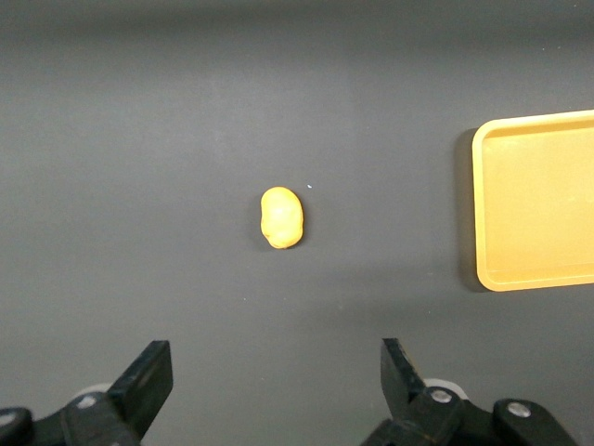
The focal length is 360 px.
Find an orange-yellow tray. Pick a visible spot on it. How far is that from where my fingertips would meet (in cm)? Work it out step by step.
Where the fingertips would meet: pixel (277, 363), depth ≈ 16.4 cm
Orange-yellow tray: pixel (533, 163), depth ≈ 56.0 cm
Forward = object depth - fingertip depth = 56.0 - 16.4 = 39.6 cm
Right of the fingertips ≈ 37.6 cm
Down from the fingertips ≈ -16.2 cm
Straight-line distance = √(forward² + right² + down²) = √(39.6² + 37.6² + (-16.2)²) = 57.0 cm
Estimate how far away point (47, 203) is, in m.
0.59
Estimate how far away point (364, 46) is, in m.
0.55
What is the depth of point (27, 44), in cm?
55.8
